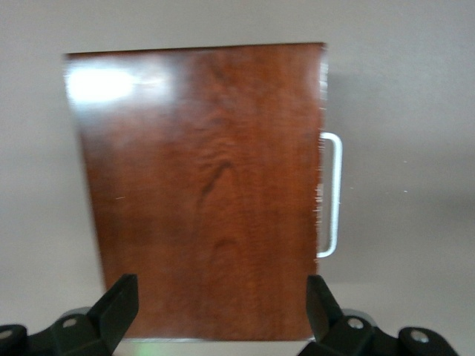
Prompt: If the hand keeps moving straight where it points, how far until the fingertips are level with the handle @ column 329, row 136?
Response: Looks like 348 millimeters.

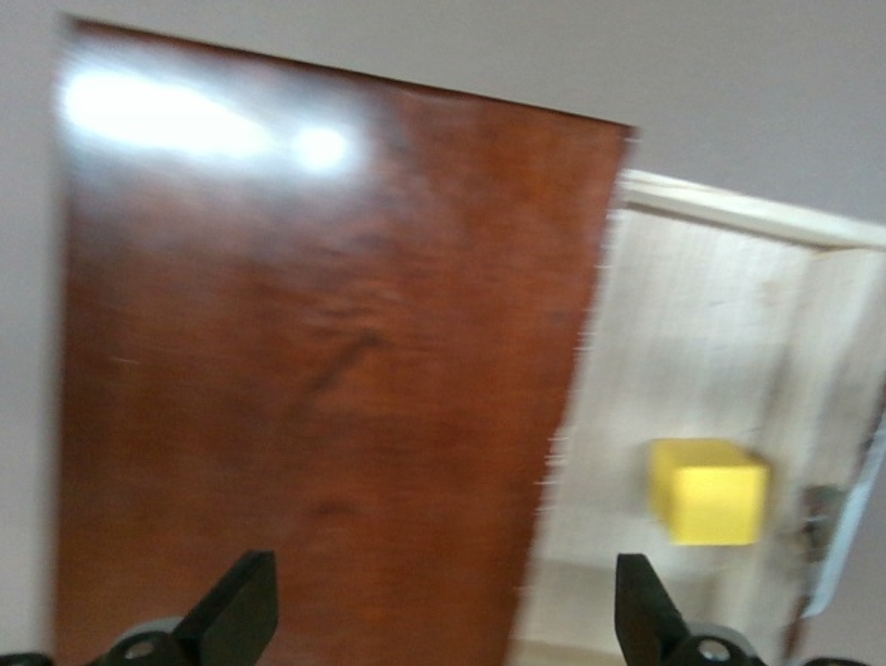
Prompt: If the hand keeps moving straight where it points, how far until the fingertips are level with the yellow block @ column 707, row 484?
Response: Looks like 167 millimeters.

